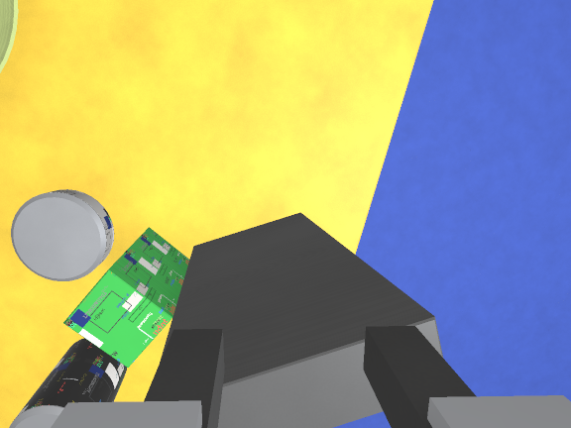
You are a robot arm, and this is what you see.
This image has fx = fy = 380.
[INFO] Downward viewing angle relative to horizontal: 77 deg
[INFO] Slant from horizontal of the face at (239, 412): 0 deg
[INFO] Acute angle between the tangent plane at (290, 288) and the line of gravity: 0 deg
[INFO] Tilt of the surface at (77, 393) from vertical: 0 deg
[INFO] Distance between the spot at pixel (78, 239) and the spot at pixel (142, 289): 13 cm
